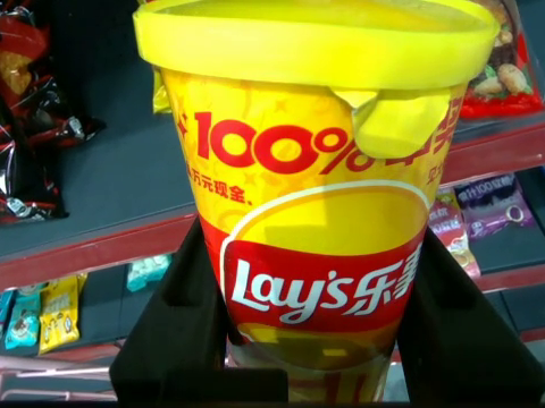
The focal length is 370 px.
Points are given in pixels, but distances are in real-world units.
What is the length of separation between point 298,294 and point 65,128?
47.1cm

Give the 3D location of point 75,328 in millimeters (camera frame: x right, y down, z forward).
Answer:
(-435, 276, 795)

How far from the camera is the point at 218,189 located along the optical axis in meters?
0.062

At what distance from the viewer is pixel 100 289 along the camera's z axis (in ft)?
2.729

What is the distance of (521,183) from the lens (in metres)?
0.633

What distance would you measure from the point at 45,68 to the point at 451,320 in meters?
0.515

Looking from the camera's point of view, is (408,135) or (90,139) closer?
(408,135)

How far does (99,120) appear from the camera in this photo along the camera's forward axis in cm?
46.9

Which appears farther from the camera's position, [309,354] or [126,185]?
[126,185]

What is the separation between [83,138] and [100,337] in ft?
1.668

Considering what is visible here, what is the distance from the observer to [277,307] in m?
0.070

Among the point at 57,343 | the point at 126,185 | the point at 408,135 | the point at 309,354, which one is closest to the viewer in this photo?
the point at 408,135

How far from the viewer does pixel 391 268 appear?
0.066 m

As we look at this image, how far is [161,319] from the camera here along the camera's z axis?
0.070 metres

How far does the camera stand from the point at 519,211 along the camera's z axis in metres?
0.607

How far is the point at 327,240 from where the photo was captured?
0.199 ft

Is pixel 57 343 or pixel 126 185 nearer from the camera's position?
pixel 126 185

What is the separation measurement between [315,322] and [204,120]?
4.3 centimetres

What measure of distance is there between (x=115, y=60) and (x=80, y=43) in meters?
0.048

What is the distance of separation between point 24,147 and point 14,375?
1.170 ft

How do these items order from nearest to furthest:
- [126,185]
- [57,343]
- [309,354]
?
[309,354]
[126,185]
[57,343]

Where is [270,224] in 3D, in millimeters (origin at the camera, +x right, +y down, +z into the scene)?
(0, 4, 61)

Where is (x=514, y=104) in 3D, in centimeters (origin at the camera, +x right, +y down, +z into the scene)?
(19.0, -7.8, 27.7)
